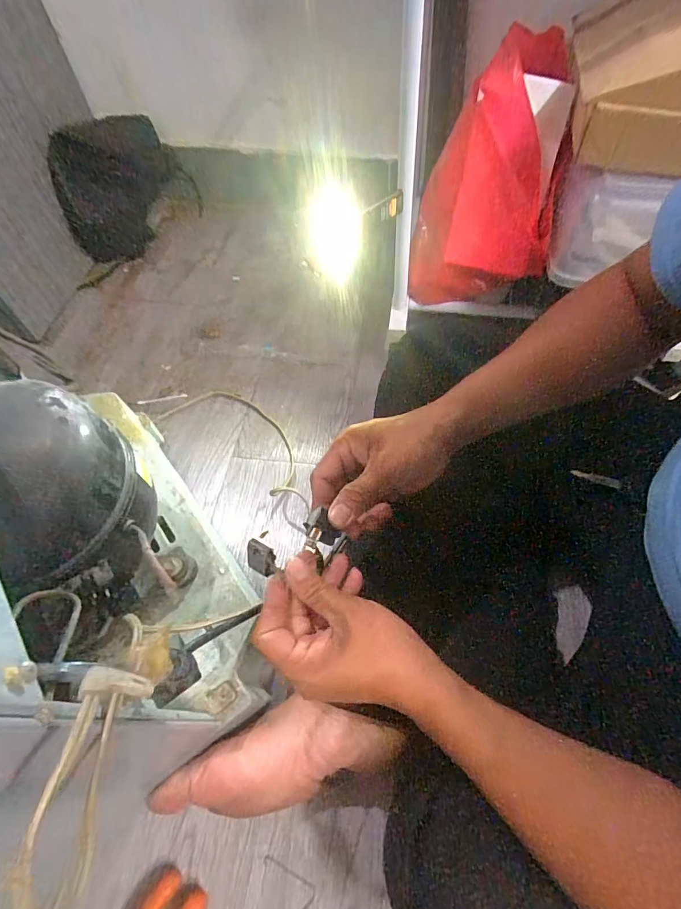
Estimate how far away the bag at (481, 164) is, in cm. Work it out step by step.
Edges: (518, 23), (457, 303)
Real size ≈ 37.7 cm
Apparent size = √((518 - 457)² + (303 - 23)²) = 287 px
Focal length ≈ 430 px
Depth = focal length × real size / apparent size = 430 × 37.7 / 287 = 56.5 cm
